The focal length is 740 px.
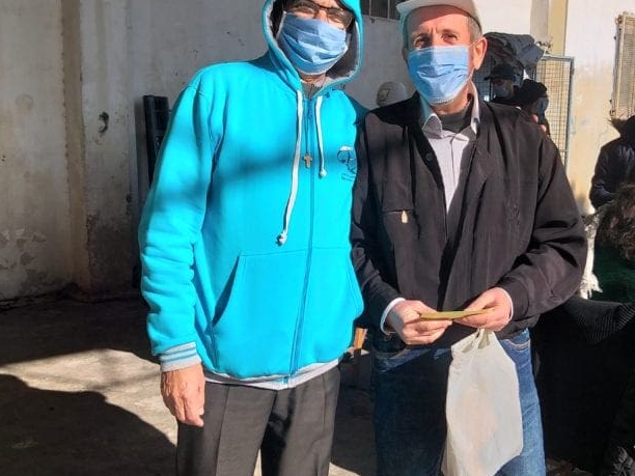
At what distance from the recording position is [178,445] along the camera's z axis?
1887 millimetres

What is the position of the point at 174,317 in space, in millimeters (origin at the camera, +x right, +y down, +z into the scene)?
(-322, 180, 1693)

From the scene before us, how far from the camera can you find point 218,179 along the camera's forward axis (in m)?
1.77

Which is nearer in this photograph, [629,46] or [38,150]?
[38,150]

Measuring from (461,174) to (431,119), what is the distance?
163 mm

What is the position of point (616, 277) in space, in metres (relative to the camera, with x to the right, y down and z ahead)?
(1.11, 0.15, 2.69)

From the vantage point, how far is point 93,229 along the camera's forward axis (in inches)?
239

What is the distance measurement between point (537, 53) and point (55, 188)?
4638 mm

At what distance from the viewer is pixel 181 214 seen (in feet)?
5.64

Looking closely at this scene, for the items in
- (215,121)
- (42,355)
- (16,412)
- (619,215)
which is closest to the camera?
(215,121)

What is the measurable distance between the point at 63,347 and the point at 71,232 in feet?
5.20

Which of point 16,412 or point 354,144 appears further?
point 16,412

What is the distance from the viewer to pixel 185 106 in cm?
175

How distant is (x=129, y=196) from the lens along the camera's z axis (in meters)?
6.24

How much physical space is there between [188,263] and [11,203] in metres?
4.63

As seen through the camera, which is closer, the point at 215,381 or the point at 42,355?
the point at 215,381

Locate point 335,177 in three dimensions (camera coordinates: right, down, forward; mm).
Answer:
(47, -154, 1881)

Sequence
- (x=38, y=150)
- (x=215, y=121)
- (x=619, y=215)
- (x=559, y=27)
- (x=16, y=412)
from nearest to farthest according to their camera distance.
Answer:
(x=215, y=121)
(x=619, y=215)
(x=16, y=412)
(x=38, y=150)
(x=559, y=27)

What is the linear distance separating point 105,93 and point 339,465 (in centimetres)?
388

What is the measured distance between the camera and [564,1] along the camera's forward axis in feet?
32.8

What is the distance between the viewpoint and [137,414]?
385 cm

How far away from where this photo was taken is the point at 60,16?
5931 millimetres

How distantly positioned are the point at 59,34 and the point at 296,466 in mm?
4980
